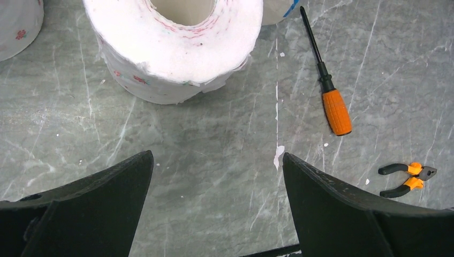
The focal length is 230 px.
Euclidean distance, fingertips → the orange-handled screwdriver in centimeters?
Around 23.2 cm.
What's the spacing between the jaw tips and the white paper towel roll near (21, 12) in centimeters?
Around 18.3 cm.
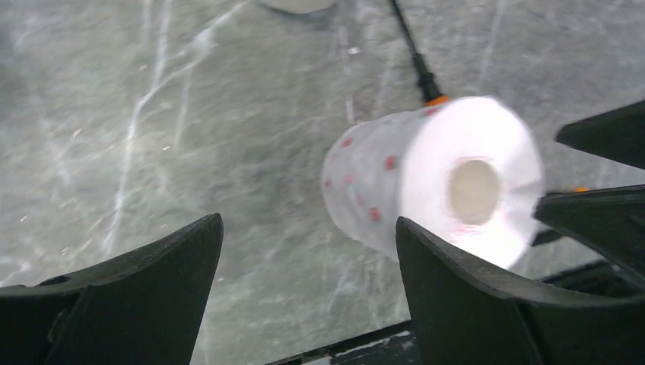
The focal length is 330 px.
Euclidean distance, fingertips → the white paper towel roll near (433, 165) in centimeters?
Around 7.6 cm.
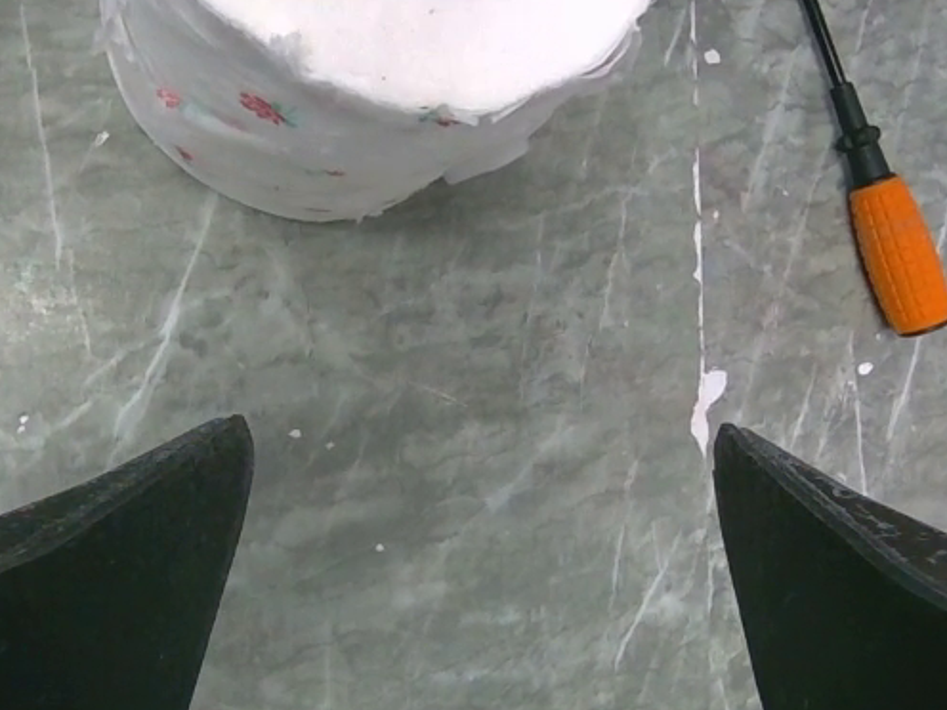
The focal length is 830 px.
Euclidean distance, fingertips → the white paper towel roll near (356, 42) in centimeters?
Around 7.2 cm.
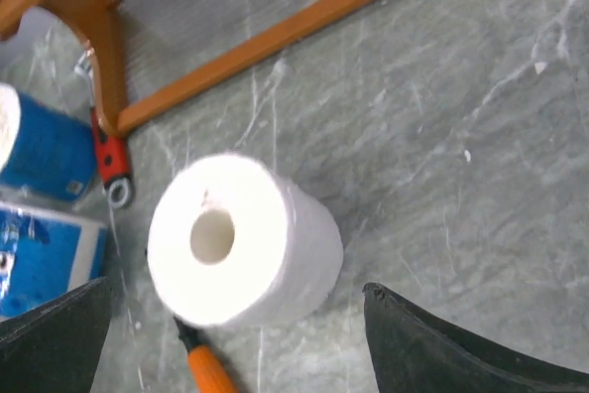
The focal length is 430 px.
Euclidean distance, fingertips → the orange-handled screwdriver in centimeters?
Around 22.6 cm.
